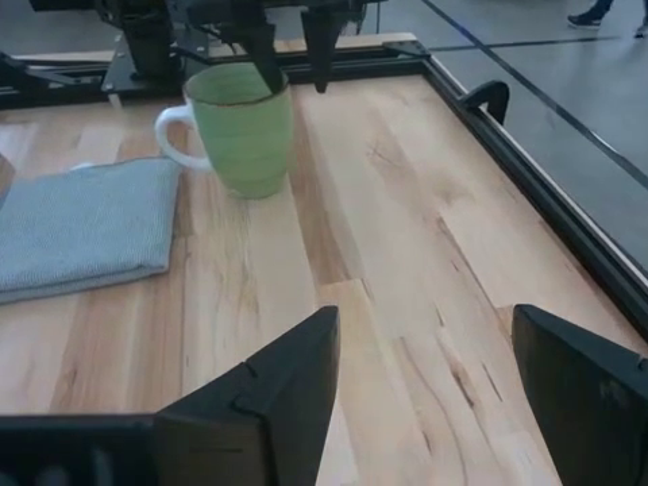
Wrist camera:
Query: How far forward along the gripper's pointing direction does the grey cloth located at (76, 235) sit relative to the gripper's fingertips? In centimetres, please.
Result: About 23.8 cm, forward only.
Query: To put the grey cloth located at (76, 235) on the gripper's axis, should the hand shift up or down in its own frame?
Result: Move the gripper down.
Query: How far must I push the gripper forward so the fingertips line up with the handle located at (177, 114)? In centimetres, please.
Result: Roughly 29.2 cm ahead of the tips.
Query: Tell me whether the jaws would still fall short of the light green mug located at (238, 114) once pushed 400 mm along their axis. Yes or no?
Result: no
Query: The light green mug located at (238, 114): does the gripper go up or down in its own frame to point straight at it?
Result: Shift up.
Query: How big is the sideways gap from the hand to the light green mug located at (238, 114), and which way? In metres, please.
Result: My estimate is 0.129 m left.
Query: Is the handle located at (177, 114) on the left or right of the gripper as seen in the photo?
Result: Left for the handle located at (177, 114).
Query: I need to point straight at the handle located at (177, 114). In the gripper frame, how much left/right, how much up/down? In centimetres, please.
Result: You'd move 18.8 cm left and 3.0 cm up.
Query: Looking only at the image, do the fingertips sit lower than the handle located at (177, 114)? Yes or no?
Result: Yes.
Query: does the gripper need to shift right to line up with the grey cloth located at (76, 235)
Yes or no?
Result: no
